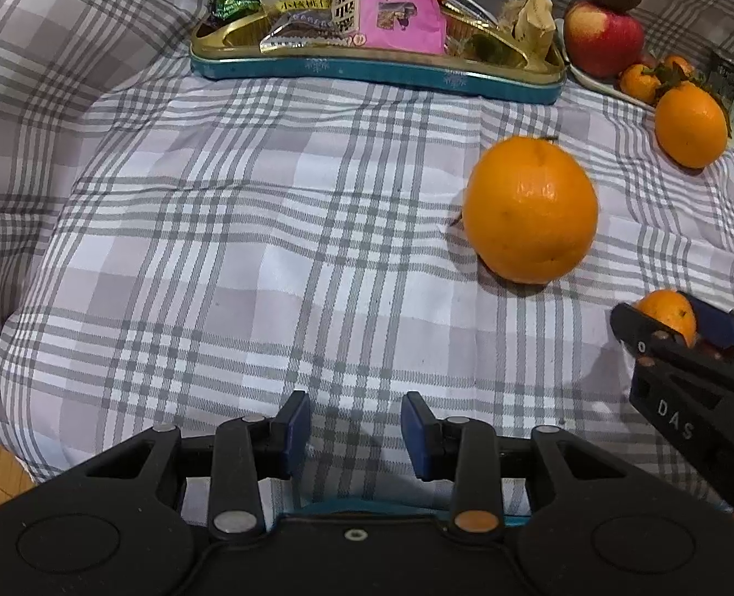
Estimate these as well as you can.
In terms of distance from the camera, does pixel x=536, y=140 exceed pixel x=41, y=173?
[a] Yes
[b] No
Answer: b
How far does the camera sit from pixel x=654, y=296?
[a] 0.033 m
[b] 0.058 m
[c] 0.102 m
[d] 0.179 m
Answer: d
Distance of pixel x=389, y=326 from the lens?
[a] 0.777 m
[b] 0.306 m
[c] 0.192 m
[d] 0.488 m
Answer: c
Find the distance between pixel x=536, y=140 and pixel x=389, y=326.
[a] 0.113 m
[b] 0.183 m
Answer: a
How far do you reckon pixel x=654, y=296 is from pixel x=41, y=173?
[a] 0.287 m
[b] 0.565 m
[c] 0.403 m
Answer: c
